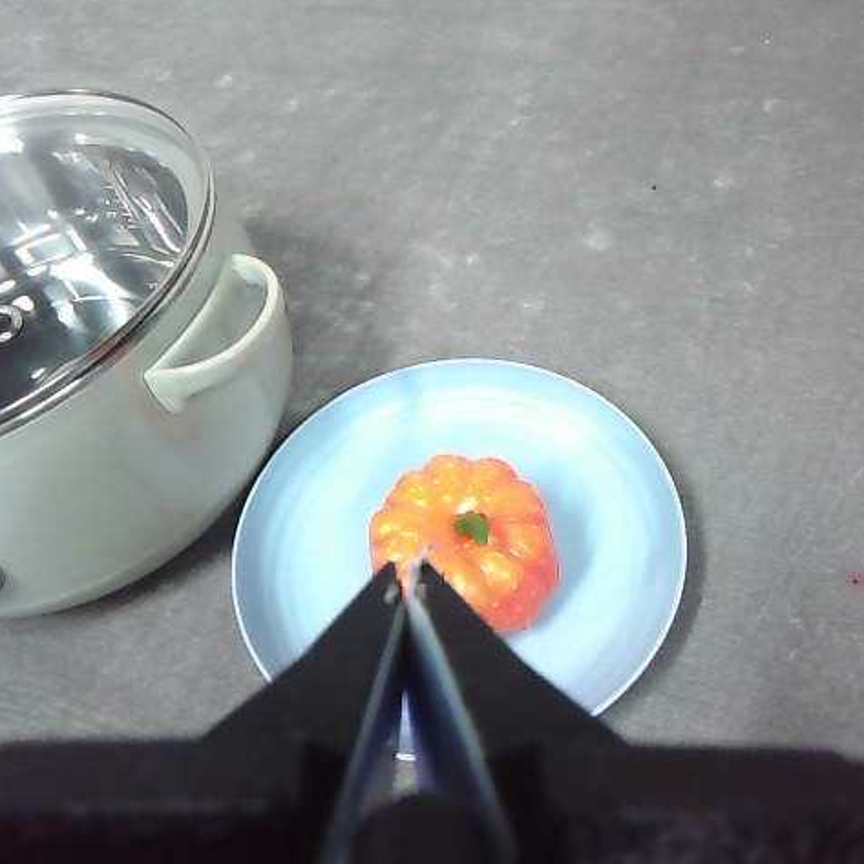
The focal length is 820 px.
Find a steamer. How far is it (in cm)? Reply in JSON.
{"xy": [83, 464], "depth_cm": 31.8}
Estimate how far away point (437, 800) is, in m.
0.072
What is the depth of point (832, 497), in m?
0.367
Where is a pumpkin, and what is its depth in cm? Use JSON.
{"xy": [466, 534], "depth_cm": 32.2}
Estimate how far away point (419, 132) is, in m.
0.588
